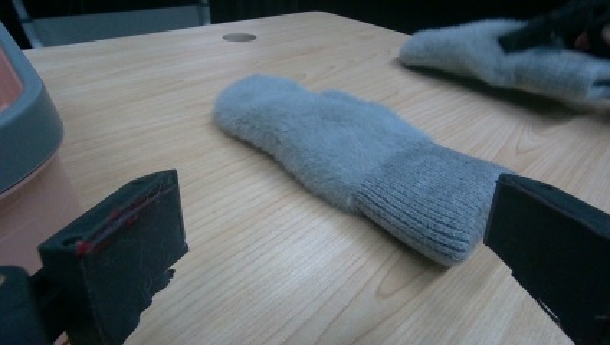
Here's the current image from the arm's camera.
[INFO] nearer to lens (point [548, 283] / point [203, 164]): Point [548, 283].
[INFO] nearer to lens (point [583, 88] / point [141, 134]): Point [141, 134].
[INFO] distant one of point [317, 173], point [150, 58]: Point [150, 58].
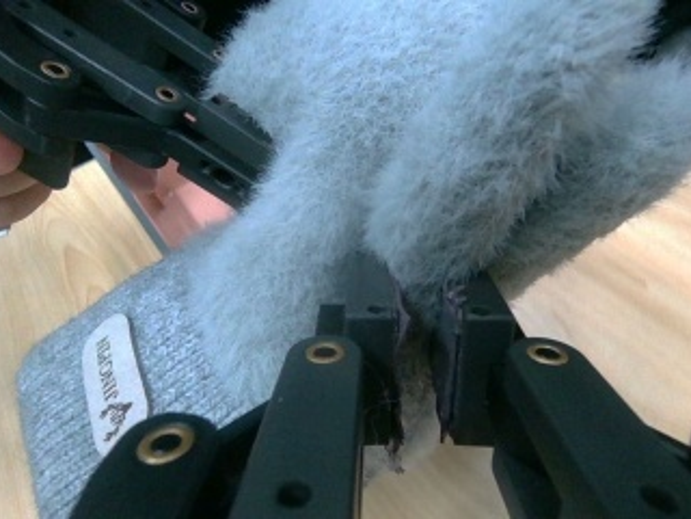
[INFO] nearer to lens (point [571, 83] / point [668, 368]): Point [571, 83].
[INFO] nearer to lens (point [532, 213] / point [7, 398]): Point [532, 213].
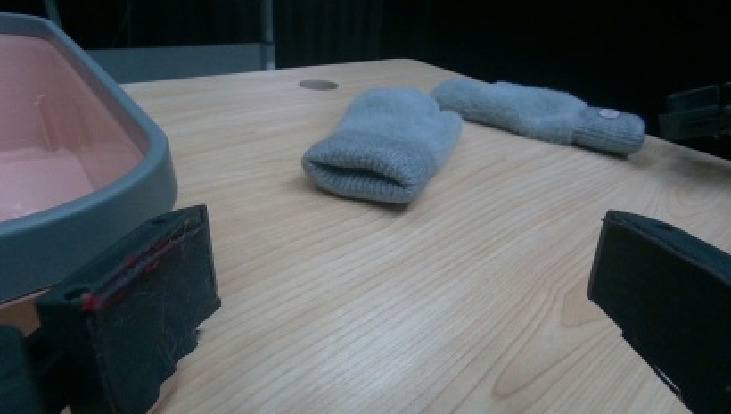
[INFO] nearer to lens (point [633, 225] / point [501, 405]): Point [633, 225].
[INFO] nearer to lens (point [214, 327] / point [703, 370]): Point [703, 370].
